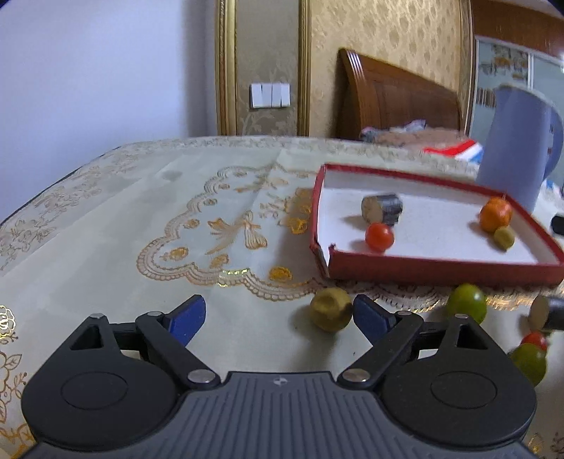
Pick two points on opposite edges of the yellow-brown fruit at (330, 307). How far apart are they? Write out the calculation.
Physical size ≈ 3.0 cm
Edges: (330, 287), (330, 333)
Apparent size = 333 − 287 = 46 px
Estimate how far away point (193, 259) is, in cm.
22.9
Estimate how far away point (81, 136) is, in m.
0.620
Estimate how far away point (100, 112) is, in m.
0.635
